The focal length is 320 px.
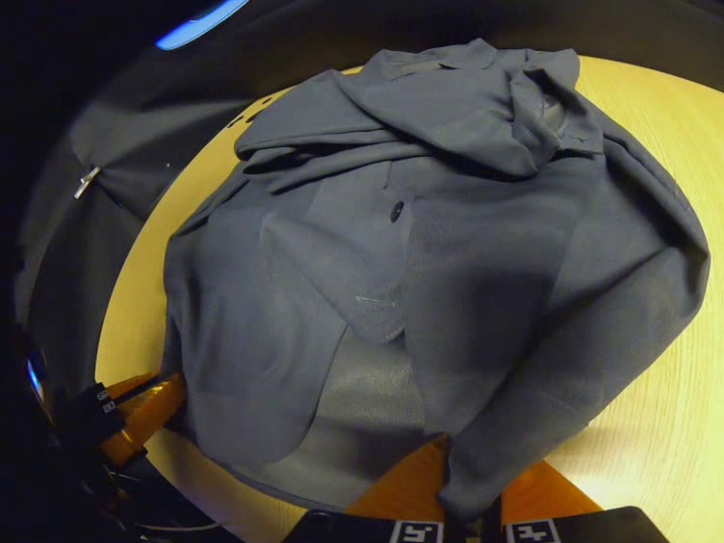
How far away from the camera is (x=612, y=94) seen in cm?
20.3

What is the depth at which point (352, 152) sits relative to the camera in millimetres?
246

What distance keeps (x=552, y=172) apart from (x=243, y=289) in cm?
23.7

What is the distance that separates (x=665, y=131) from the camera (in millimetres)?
152

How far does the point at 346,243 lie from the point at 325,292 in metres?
0.04

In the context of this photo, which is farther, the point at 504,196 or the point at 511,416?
the point at 504,196

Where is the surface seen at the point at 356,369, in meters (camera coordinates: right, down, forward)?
(-0.005, 0.058, 0.157)

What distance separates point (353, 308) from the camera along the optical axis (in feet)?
0.56

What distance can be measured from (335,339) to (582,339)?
0.13 metres

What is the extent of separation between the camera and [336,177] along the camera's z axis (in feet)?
0.83

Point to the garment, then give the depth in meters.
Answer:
(443, 271), 0.156 meters

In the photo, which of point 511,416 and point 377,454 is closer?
point 511,416

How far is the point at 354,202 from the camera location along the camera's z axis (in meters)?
0.23

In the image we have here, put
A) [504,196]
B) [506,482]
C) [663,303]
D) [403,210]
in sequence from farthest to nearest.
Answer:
1. [403,210]
2. [504,196]
3. [663,303]
4. [506,482]

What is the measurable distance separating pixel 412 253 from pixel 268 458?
16.7 centimetres

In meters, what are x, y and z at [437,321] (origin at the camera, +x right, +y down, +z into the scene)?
(0.037, 0.028, 0.146)

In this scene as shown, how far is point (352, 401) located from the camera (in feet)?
0.49

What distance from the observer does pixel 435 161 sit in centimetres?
21.4
